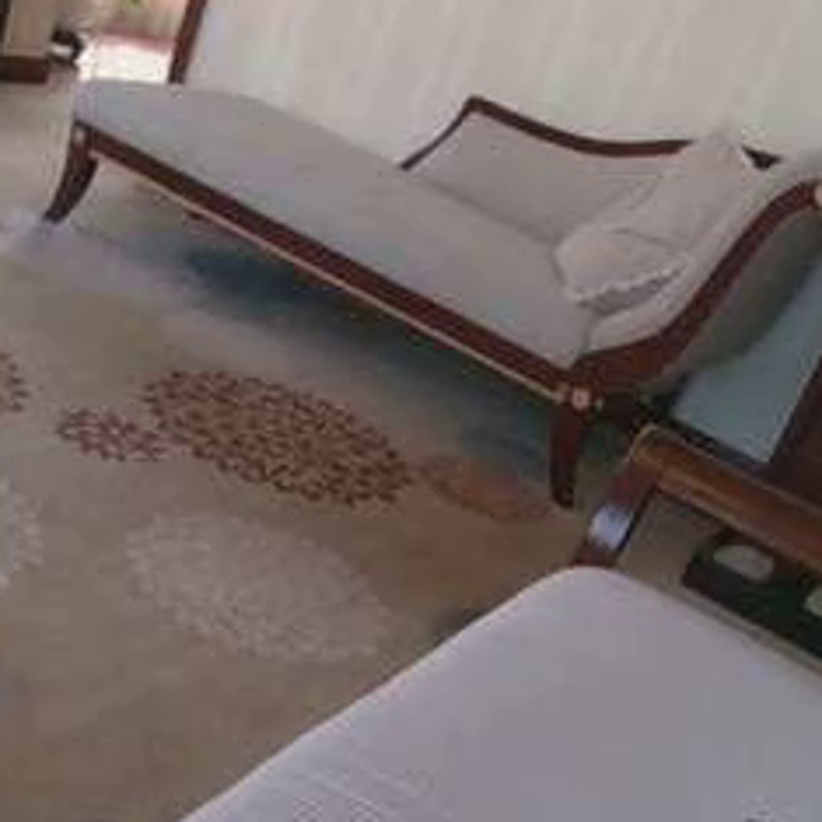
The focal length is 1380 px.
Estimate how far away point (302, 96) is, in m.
3.921
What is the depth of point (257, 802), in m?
1.009
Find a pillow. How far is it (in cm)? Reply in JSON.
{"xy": [634, 246], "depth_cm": 305.4}
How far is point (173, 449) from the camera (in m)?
2.584
